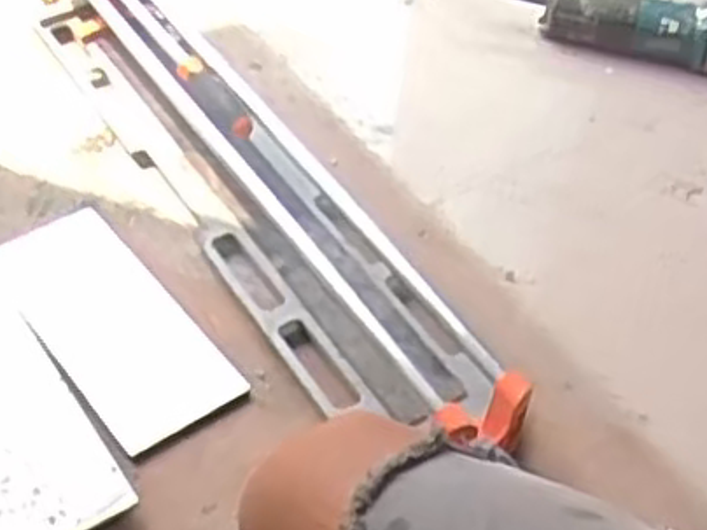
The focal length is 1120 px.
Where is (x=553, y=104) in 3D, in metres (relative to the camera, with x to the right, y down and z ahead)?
(0.226, -0.183, 1.279)

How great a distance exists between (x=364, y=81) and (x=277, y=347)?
1.774 ft

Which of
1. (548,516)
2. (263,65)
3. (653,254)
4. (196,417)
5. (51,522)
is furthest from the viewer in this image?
(263,65)

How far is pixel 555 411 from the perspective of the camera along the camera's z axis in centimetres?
90.2

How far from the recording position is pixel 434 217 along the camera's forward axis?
102.8 cm

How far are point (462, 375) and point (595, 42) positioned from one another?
20.60 inches

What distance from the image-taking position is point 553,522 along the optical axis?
0.49 m

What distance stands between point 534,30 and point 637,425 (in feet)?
1.73

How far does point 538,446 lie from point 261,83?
50.3cm

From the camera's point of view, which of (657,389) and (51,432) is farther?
(657,389)

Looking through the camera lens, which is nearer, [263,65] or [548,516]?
[548,516]

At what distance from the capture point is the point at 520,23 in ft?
4.15

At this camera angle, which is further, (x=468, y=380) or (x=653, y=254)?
(x=653, y=254)

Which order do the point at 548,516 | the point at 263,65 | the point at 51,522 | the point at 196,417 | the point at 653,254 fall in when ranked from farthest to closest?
the point at 263,65
the point at 653,254
the point at 196,417
the point at 51,522
the point at 548,516

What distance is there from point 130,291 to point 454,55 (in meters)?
0.55

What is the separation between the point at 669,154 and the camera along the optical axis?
3.712 ft

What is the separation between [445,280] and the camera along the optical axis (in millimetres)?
985

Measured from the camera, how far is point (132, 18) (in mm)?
1072

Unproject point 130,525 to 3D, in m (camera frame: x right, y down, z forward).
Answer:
(-0.157, 0.183, 0.788)

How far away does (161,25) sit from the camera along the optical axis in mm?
1072

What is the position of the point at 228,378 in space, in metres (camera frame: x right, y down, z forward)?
(-0.099, 0.090, 0.885)

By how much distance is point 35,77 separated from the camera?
3.616ft

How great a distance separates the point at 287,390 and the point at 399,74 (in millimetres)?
574
